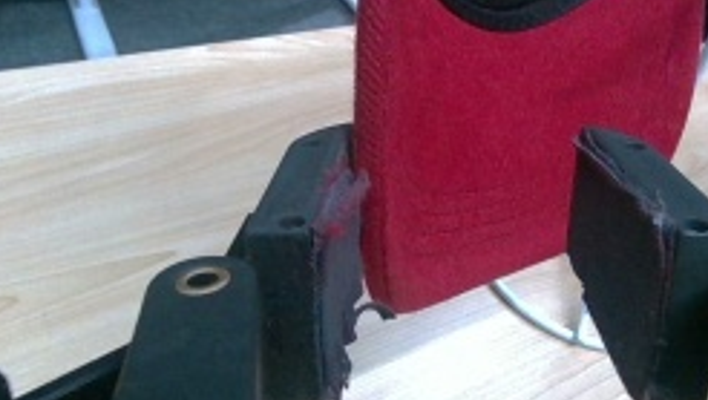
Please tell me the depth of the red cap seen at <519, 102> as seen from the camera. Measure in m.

0.144 m

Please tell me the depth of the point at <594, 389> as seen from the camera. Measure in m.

0.299 m

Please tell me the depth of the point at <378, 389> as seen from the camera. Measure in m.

0.287 m

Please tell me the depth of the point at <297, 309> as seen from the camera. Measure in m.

0.074 m

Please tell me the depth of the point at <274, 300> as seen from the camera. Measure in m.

0.074 m

